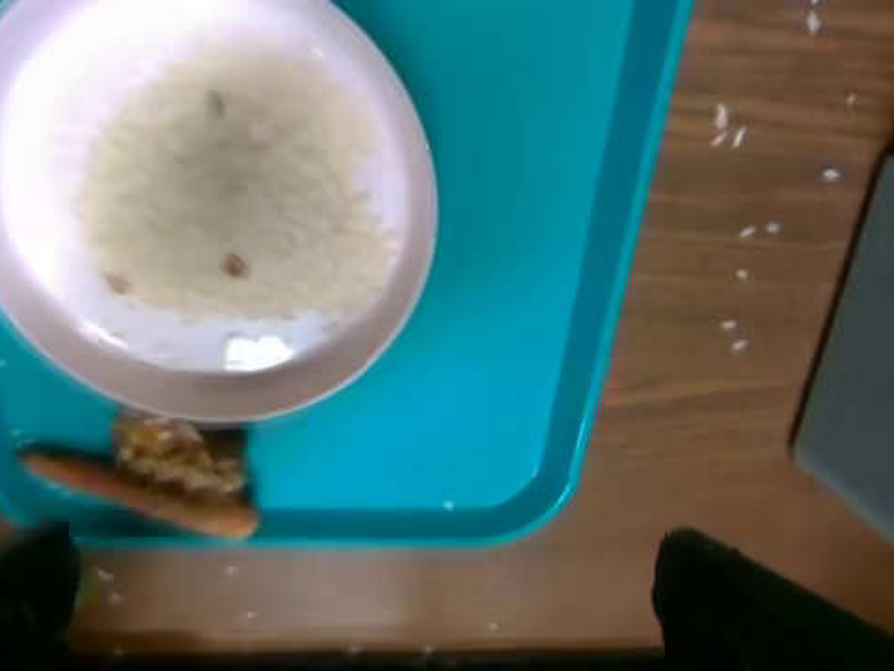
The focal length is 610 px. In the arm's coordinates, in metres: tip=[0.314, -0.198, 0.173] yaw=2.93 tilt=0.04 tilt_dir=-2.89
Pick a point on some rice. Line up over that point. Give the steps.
Rice: pixel (237, 232)
Spot straight below the gripper: (353, 240)
Gap right in the picture: about -0.048 m
Gap up in the picture: about 0.004 m
Picture right, in the arm's axes = (cos(yaw), sin(yaw)) = (cos(2.93), sin(2.93)) = (-0.978, 0.210)
Picture up, in the arm's axes = (-sin(yaw), cos(yaw)) = (-0.210, -0.978)
Move = gap right * picture right + gap up * picture up = -0.048 * (-0.978, 0.210) + 0.004 * (-0.210, -0.978) = (0.046, -0.014) m
New position = tip + move = (0.314, -0.198) + (0.046, -0.014) = (0.360, -0.212) m
Distance to move = sqrt(0.046^2 + (-0.014)^2) = 0.048 m
Lined up to begin with (within 0.02 m)? 0.048 >= 0.02, so no
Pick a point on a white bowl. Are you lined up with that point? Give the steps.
White bowl: pixel (62, 54)
Spot straight below the gripper: (353, 240)
Gap right in the picture: about -0.107 m
Gap up in the picture: about 0.070 m
Picture right, in the arm's axes = (cos(yaw), sin(yaw)) = (cos(2.93), sin(2.93)) = (-0.978, 0.210)
Picture up, in the arm's axes = (-sin(yaw), cos(yaw)) = (-0.210, -0.978)
Move = gap right * picture right + gap up * picture up = -0.107 * (-0.978, 0.210) + 0.070 * (-0.210, -0.978) = (0.090, -0.091) m
New position = tip + move = (0.314, -0.198) + (0.090, -0.091) = (0.404, -0.289) m
Distance to move = sqrt(0.090^2 + (-0.091)^2) = 0.128 m
Lined up (within 0.02 m)? 0.128 >= 0.02, so no
